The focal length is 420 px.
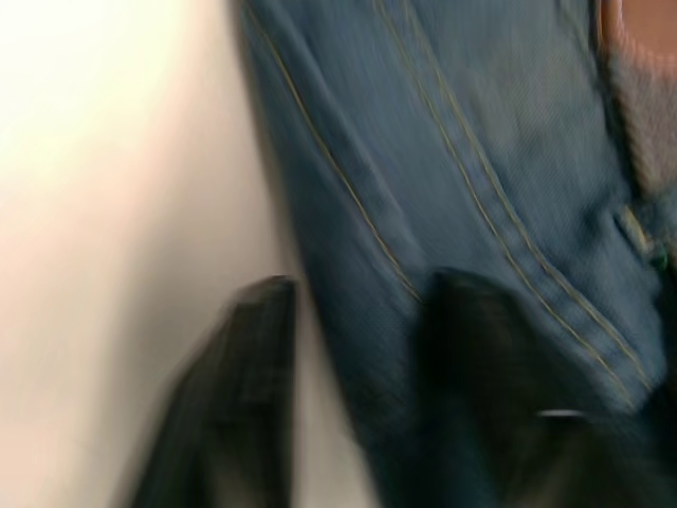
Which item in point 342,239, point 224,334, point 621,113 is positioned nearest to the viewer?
point 224,334

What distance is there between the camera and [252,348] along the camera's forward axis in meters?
0.067

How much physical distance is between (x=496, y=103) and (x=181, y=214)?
9.5cm

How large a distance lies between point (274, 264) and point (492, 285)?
50 millimetres

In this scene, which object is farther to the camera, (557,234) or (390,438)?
(557,234)

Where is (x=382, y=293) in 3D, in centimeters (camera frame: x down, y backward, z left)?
(1.0, -9.3, -1.1)

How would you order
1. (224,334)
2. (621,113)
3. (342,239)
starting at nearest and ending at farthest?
1. (224,334)
2. (342,239)
3. (621,113)

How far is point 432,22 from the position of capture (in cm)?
11.6

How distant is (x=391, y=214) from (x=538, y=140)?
0.059 m

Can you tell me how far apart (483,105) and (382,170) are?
42 mm

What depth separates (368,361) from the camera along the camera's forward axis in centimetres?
9.0

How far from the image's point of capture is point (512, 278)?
109 millimetres

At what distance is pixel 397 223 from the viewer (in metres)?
0.099

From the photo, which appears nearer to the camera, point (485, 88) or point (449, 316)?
point (449, 316)

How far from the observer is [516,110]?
12.3 cm

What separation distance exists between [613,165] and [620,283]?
0.038m

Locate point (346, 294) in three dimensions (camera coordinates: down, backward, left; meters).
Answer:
(0.010, -0.094, -0.003)

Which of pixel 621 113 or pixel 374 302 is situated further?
pixel 621 113

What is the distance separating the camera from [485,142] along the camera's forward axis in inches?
4.64

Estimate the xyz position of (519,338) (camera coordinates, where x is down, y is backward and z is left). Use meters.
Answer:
(0.015, -0.068, -0.031)

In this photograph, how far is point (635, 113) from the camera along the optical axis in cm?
12.9

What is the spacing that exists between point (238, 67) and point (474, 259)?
0.267ft

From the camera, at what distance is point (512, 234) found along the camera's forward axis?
4.48 inches
